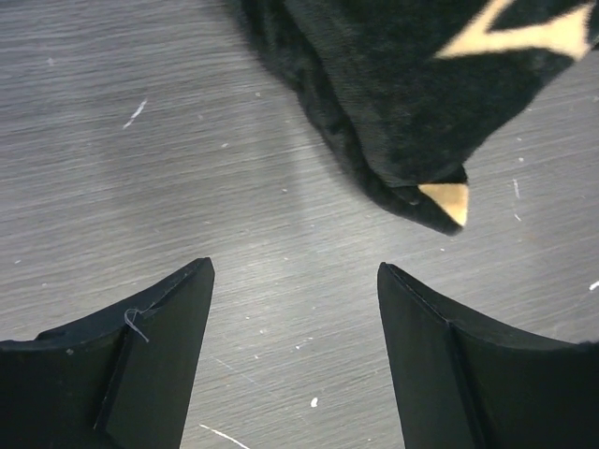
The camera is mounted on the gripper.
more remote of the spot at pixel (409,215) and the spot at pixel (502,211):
the spot at pixel (502,211)
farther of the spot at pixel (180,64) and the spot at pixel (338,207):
the spot at pixel (338,207)
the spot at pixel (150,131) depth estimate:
246 mm
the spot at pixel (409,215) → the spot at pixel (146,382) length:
220 mm
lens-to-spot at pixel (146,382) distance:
86 mm
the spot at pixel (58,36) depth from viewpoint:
224 mm
